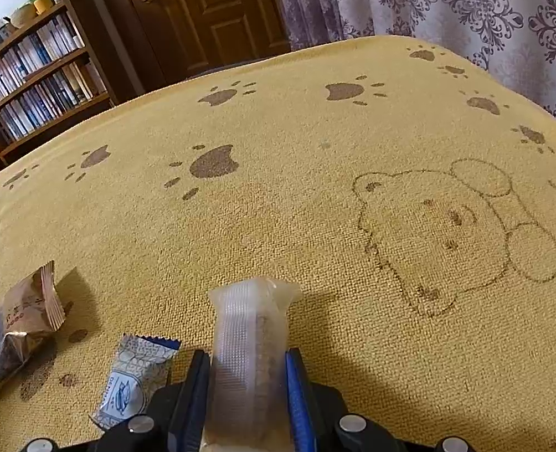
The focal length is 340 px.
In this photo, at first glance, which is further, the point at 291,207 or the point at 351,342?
the point at 291,207

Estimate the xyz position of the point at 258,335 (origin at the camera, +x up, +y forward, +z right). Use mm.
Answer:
(-38, 115, -6)

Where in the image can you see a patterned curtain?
[526,7]

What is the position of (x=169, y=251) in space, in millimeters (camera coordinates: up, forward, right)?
(-14, 186, -61)

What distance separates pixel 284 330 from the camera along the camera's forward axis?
12.2 cm

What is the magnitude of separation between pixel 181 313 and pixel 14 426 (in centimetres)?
12.0

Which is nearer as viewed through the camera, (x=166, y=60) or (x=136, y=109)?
(x=136, y=109)

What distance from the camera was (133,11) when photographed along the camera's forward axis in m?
1.301

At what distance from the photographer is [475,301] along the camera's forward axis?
125 millimetres

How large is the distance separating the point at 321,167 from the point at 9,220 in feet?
1.052

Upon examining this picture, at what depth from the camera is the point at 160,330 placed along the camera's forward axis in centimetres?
14.8

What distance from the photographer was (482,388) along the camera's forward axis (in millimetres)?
98

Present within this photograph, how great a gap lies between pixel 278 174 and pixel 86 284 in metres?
0.139

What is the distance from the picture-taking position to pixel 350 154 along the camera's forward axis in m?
0.216

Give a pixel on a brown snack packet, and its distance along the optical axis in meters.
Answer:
[25,328], 0.144 meters

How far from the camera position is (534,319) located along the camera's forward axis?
11.1cm

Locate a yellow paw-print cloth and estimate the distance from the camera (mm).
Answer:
(305, 173), 211 mm

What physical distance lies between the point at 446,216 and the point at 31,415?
241mm

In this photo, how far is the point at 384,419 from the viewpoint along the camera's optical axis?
3.96 inches

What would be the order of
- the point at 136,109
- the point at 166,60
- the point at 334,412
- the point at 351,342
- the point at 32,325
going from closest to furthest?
the point at 334,412
the point at 351,342
the point at 32,325
the point at 136,109
the point at 166,60

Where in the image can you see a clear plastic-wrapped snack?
[250, 339]
